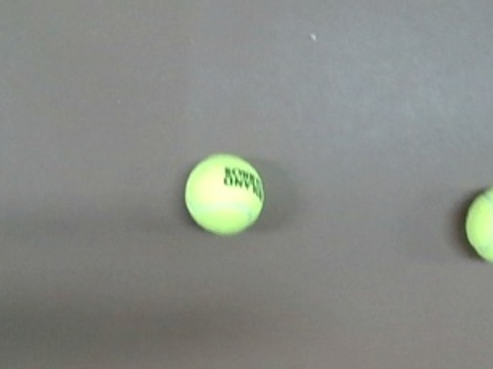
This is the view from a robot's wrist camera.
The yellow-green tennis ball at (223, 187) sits 50.7 cm from the camera.
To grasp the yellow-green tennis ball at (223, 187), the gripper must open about 6.4 cm.
